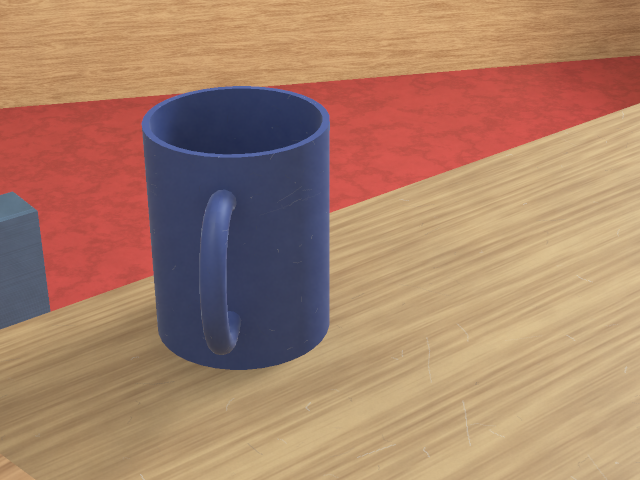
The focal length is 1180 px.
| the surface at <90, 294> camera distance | 81.0 in |
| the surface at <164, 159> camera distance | 18.1 in |
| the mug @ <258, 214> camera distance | 18.1 in |
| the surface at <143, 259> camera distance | 85.3 in |
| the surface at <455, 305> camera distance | 21.2 in |
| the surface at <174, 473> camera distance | 17.1 in |
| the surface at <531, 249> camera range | 23.0 in |
